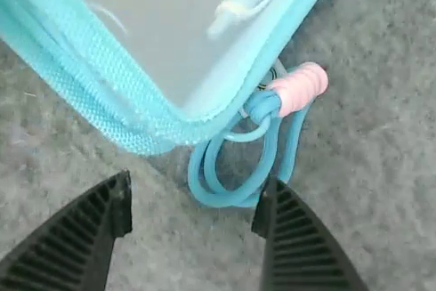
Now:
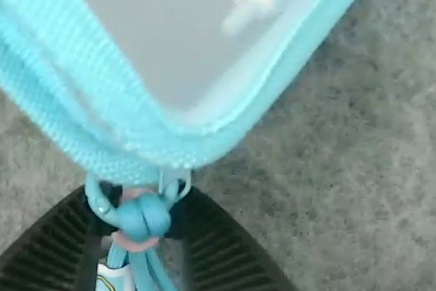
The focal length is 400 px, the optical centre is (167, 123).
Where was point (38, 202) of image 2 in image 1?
[63, 200]
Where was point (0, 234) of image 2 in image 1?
[30, 224]
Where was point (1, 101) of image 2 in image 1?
[38, 117]
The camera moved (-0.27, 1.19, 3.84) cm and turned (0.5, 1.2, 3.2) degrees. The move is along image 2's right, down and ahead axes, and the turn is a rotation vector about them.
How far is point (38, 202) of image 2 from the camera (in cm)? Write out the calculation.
Same point in image 1: (63, 200)
Lens distortion: small
Without the rotation = (63, 200) rotated by (-0.5, -1.2, -3.2) degrees = (58, 210)
Shift in x = 58 - 38 = 20 px
Pixels from centre = 58 - 167 = -109 px
Depth = (focal length * move right - pixels from centre * move ahead) / shift = (400 * (-0.27) - (-109) * 3.84) / 20 = (-108 - (-418.56)) / 20 = 310.56 / 20 = 15.5 cm
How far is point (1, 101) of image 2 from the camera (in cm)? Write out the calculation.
Same point in image 1: (38, 117)
Lens distortion: small
Without the rotation = (38, 117) rotated by (-0.5, -1.2, -3.2) degrees = (29, 128)
Shift in x = 29 - 1 = 28 px
Pixels from centre = 29 - 167 = -138 px
Depth = (focal length * move right - pixels from centre * move ahead) / shift = (400 * (-0.27) - (-138) * 3.84) / 28 = (-108 - (-529.92)) / 28 = 421.92 / 28 = 15.1 cm
